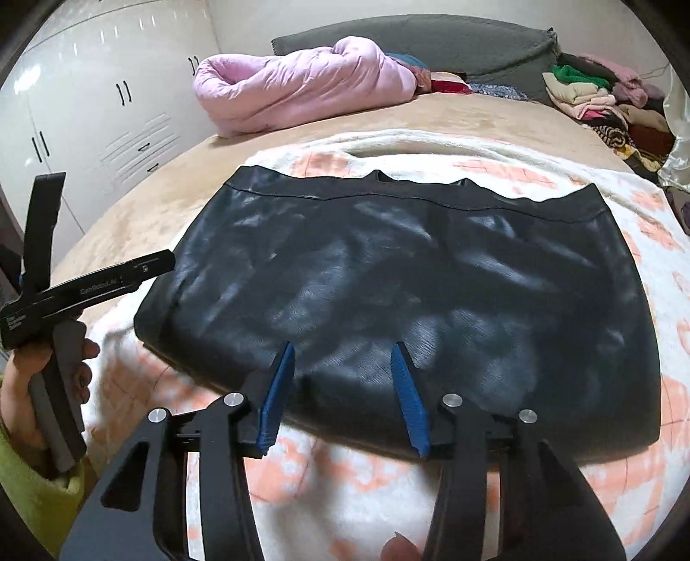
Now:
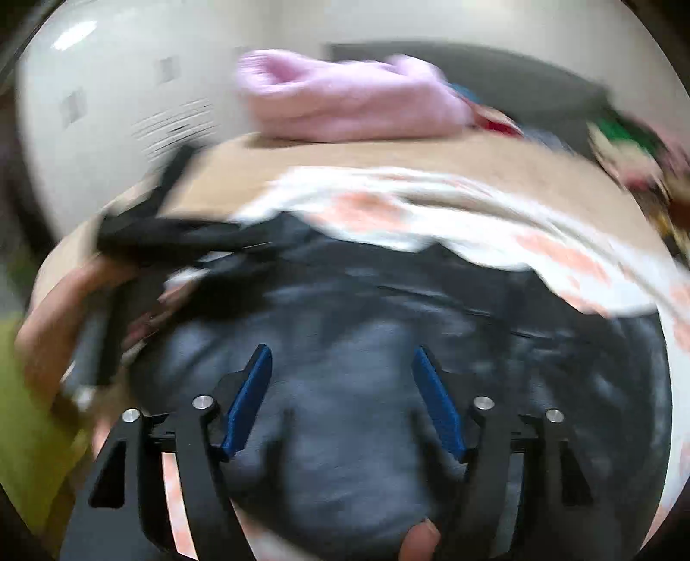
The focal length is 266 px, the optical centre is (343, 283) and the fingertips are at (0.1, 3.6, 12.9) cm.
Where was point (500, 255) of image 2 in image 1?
[439, 178]
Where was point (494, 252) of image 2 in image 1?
[432, 175]
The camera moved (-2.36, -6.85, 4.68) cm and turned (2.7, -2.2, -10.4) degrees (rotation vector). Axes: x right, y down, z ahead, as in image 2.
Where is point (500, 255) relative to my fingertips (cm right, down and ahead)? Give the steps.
Same point in image 1: (439, 178)
Lens distortion: too large to triangulate
Estimated depth ≈ 28.6 cm
Right of the camera ≈ 19.4 cm
Down from the camera ≈ -3.5 cm
Offset = (right, down, depth) - fingertips = (19.4, -3.5, 28.6) - (0.1, 3.6, 12.9) = (19.3, -7.1, 15.7) cm
Between the fingers? no
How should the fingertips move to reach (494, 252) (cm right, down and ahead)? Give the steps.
Same point in image 1: (432, 175)
Lens distortion: too large to triangulate
Estimated depth ≈ 29.1 cm
Right of the camera ≈ 18.9 cm
Down from the camera ≈ -3.9 cm
Offset = (right, down, depth) - fingertips = (18.9, -3.9, 29.1) - (0.1, 3.6, 12.9) = (18.8, -7.5, 16.2) cm
Between the fingers? no
